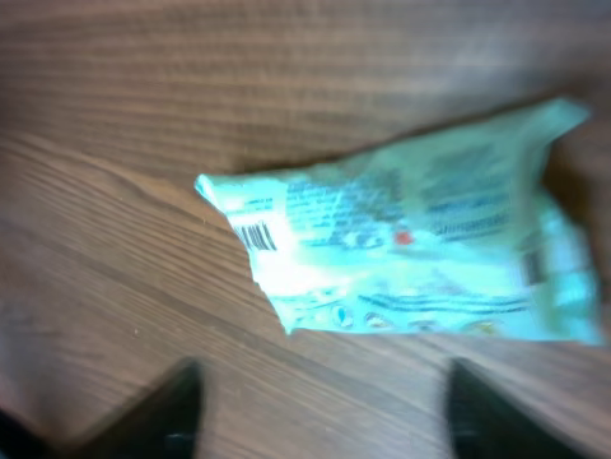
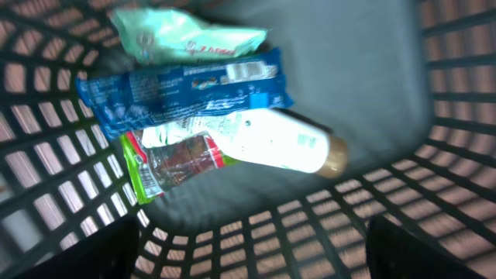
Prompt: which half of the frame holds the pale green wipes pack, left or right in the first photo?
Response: right

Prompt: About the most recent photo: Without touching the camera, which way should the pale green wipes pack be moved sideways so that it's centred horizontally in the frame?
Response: right

